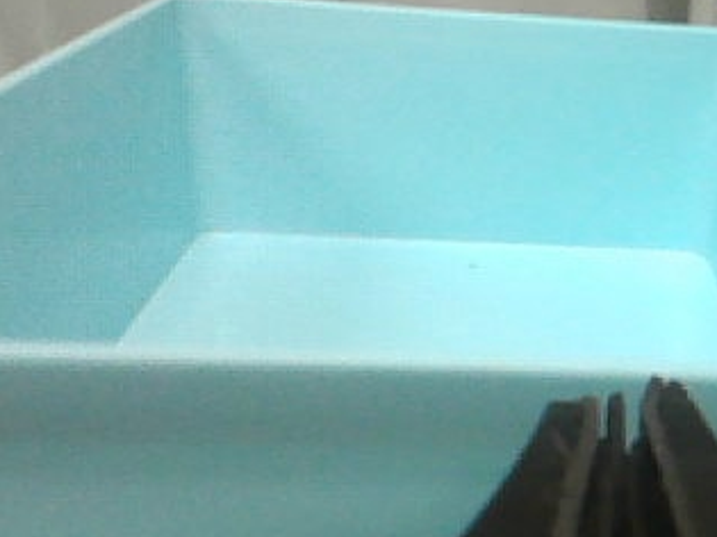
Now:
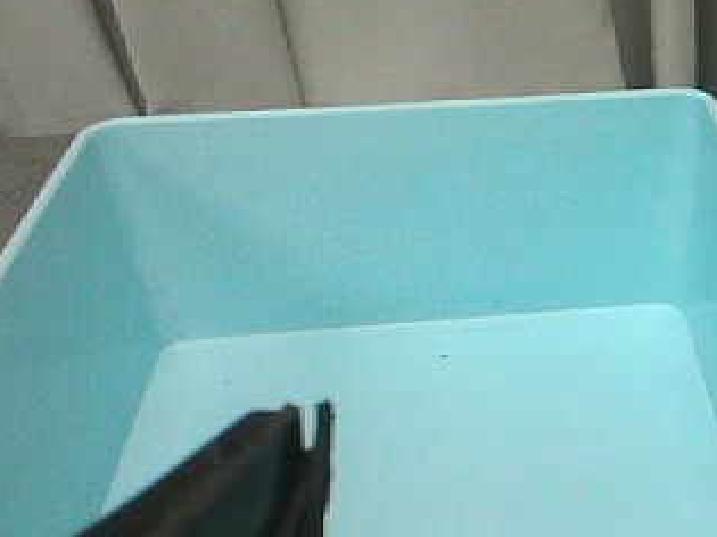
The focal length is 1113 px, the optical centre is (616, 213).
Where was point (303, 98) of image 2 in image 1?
hidden
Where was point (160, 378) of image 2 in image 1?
[195, 255]
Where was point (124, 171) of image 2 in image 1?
[193, 42]
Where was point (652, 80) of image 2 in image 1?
hidden
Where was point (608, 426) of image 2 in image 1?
[634, 325]
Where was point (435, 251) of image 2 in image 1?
[478, 168]
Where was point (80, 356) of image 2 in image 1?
[136, 176]
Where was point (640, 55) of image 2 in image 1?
hidden
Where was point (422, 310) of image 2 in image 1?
[456, 231]
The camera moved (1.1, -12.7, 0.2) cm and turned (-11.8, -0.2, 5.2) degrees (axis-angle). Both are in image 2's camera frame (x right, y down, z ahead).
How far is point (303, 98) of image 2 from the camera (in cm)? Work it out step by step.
In image 1: hidden, so can't triangulate
Depth by eye ≈ 65.8 cm
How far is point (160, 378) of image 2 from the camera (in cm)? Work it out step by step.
In image 1: (195, 255)
Lens distortion: small
With the camera's turn undone = (195, 255) rotated by (11.8, 0.2, -5.2) degrees = (190, 63)
Parallax in y = 63 - 378 = -315 px
Pixels from centre = 63 - 213 = -150 px
Depth = (focal length * move down - pixels from centre * move ahead) / parallax = (1113 * (-12.7) - (-150) * 0.2) / (-315) = (-14135.1 - (-30)) / (-315) = -14105.1 / (-315) = 44.8 cm
